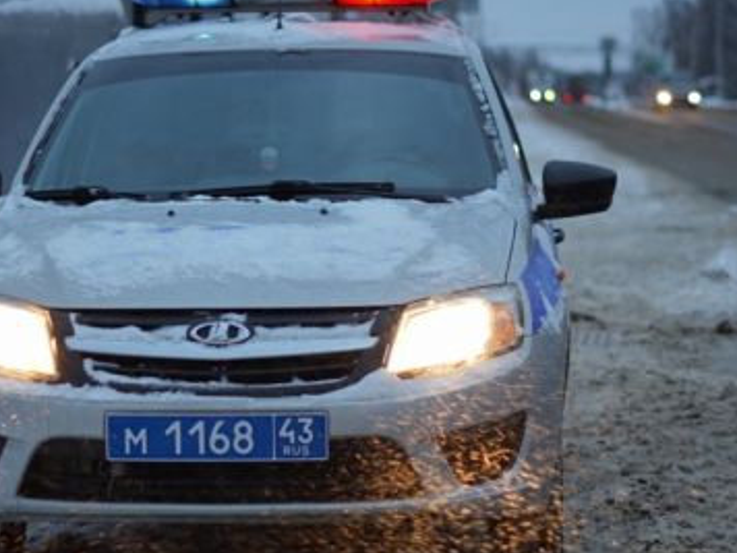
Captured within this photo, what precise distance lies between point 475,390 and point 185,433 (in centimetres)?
76

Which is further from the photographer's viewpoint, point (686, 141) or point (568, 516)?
point (686, 141)

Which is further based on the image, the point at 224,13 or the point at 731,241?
the point at 731,241

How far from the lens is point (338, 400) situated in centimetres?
473

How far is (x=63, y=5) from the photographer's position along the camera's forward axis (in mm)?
13030

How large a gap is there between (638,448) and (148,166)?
8.07 ft

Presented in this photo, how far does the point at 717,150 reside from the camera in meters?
36.6

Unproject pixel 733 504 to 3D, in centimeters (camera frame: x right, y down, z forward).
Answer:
(122, 76, 631)

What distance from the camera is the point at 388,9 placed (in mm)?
6908

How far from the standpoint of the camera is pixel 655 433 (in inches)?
300

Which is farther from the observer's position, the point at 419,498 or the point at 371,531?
the point at 371,531

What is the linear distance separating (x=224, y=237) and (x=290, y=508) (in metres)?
0.82

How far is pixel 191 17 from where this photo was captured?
278 inches

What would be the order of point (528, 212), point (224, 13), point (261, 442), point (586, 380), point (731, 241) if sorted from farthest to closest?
point (731, 241)
point (586, 380)
point (224, 13)
point (528, 212)
point (261, 442)

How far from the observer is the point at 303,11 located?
23.0 ft

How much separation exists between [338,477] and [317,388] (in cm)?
24

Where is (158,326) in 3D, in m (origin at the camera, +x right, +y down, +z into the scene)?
(-0.55, 0.13, 4.81)

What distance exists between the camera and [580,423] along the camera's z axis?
7.82 meters

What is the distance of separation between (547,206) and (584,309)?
6.00 m

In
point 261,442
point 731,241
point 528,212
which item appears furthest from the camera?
point 731,241

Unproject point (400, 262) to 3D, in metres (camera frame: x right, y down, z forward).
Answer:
(0.09, -0.04, 5.00)

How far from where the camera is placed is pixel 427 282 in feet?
16.2

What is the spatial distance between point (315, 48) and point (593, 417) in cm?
243
